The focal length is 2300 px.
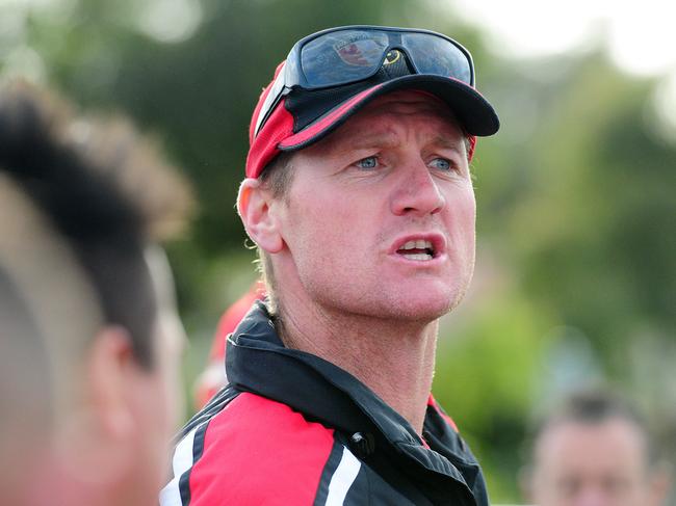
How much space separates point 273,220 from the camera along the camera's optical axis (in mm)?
6672

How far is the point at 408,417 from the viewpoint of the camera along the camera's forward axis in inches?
259

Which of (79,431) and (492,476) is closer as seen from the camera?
(79,431)

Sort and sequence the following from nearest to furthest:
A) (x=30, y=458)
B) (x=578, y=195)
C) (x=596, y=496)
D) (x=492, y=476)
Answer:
(x=30, y=458) → (x=596, y=496) → (x=492, y=476) → (x=578, y=195)

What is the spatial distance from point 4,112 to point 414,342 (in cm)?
282

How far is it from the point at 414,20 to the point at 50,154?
153 ft

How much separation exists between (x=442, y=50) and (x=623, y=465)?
5.49m

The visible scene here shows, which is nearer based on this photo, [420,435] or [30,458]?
[30,458]

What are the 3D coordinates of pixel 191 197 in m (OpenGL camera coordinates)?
(-0.26, 0.10, -4.13)

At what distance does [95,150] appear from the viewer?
390cm

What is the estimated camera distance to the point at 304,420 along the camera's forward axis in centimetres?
593

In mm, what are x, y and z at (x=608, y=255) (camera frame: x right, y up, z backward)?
(8937, -69, -75812)

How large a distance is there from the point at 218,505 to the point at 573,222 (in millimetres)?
73515

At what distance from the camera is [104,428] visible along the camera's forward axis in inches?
140

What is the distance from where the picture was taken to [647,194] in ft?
255

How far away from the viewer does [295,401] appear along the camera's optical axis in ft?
19.5

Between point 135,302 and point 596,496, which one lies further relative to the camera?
point 596,496

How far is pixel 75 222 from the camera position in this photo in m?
3.74

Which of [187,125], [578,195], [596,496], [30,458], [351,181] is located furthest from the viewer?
[578,195]

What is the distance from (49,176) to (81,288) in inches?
9.3

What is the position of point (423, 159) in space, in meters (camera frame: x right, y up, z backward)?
(0.24, 0.26, -6.48)

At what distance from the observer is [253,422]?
5863 millimetres

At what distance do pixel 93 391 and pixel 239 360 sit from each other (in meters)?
2.74
